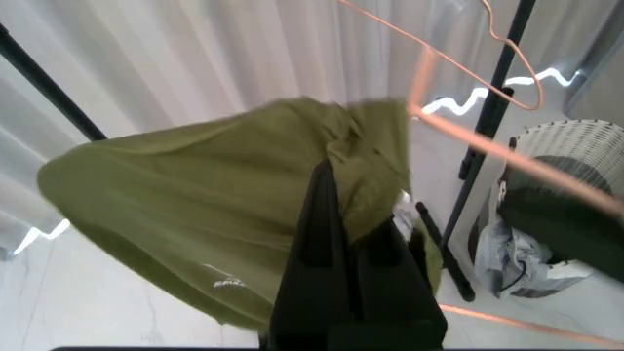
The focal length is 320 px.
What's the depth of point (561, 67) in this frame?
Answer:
About 1.54 meters
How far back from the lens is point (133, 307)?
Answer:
About 1.24 meters
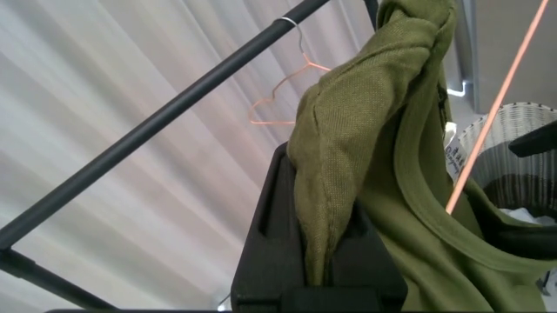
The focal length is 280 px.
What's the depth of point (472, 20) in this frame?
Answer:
About 1.31 meters
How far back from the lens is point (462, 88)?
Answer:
About 1.69 meters
